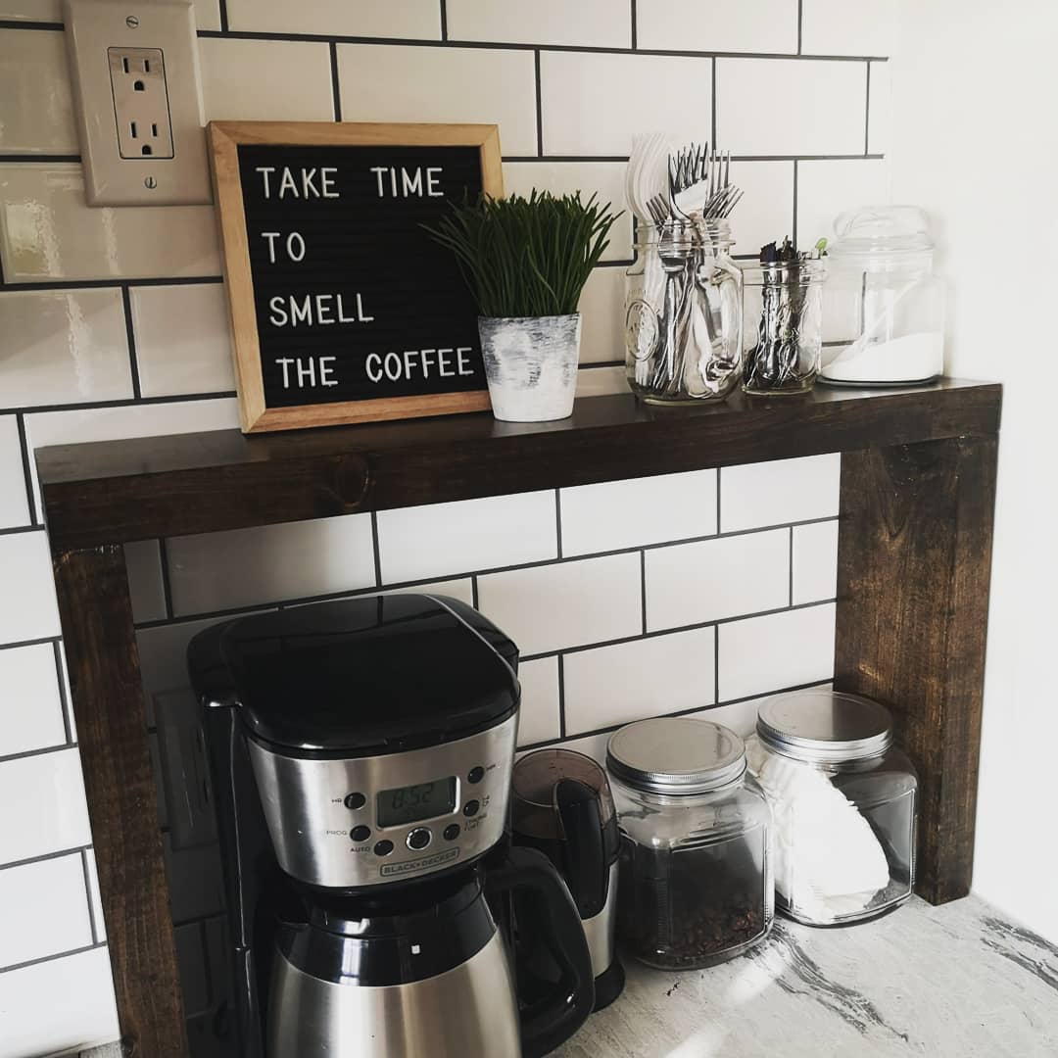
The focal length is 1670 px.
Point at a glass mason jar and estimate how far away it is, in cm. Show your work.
Position in the image: (689, 844)
Edge pixels: (674, 717), (703, 965)
Apparent size = √((703 - 674)² + (965 - 717)²) = 250 px
Actual size ≈ 19.3 cm
Distance = focal length × actual size / apparent size = 1670 × 19.3 / 250 = 128.9 cm
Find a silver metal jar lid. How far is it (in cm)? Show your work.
Position in the image: (675, 755)
Edge pixels: (606, 754), (745, 756)
Apparent size = √((745 - 606)² + (756 - 754)²) = 139 px
Actual size ≈ 10.7 cm
Distance = focal length × actual size / apparent size = 1670 × 10.7 / 139 = 128.6 cm
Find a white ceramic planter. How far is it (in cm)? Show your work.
Position in the image: (531, 365)
Edge pixels: (528, 316), (534, 421)
Apparent size = √((534 - 528)² + (421 - 316)²) = 105 px
Actual size ≈ 7.3 cm
Distance = focal length × actual size / apparent size = 1670 × 7.3 / 105 = 116.1 cm
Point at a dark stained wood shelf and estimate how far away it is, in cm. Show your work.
Position in the image: (466, 461)
Edge pixels: (44, 499), (992, 409)
Apparent size = √((992 - 44)² + (499 - 409)²) = 952 px
Actual size ≈ 63.0 cm
Distance = focal length × actual size / apparent size = 1670 × 63.0 / 952 = 110.5 cm
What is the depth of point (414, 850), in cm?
104.8
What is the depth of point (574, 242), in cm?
115.1
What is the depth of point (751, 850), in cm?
129.3
